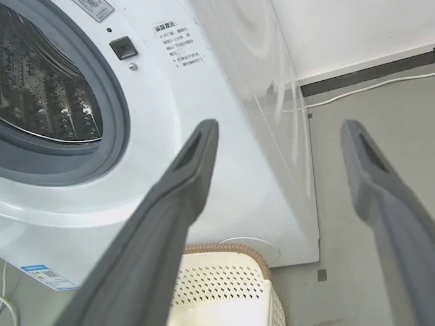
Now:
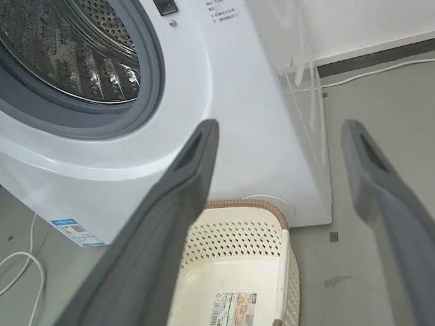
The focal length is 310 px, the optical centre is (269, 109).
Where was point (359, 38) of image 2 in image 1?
[342, 57]
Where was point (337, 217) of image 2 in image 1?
[325, 251]
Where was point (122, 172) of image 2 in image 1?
[92, 217]
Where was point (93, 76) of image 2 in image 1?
[64, 108]
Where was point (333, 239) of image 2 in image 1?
[321, 277]
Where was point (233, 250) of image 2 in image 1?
[216, 294]
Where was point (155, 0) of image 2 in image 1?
[112, 43]
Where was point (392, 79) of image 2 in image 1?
[377, 98]
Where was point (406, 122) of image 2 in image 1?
[393, 144]
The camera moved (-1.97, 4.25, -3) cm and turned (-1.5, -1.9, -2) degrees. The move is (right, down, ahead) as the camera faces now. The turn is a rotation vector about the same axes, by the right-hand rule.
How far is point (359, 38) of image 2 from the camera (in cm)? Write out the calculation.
Same point in image 1: (342, 57)
Lens distortion: small
Corrected for the turn = (342, 57) rotated by (1.5, 1.9, 2) degrees = (355, 51)
Disparity in y = 51 - 38 = 13 px
Pixels from centre = 51 - 109 = -58 px
Depth = (focal length * move down - pixels from centre * move ahead) / disparity = (310 * 4.25 - (-58) * (-3)) / 13 = (1317.5 - 174) / 13 = 1143.5 / 13 = 88.0 cm
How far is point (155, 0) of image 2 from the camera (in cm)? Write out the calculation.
Same point in image 1: (112, 43)
Lens distortion: small
Corrected for the turn = (112, 43) rotated by (1.5, 1.9, 2) degrees = (126, 30)
Disparity in y = 30 - 0 = 30 px
Pixels from centre = 30 - 109 = -79 px
Depth = (focal length * move down - pixels from centre * move ahead) / disparity = (310 * 4.25 - (-79) * (-3)) / 30 = (1317.5 - 237) / 30 = 1080.5 / 30 = 36.0 cm
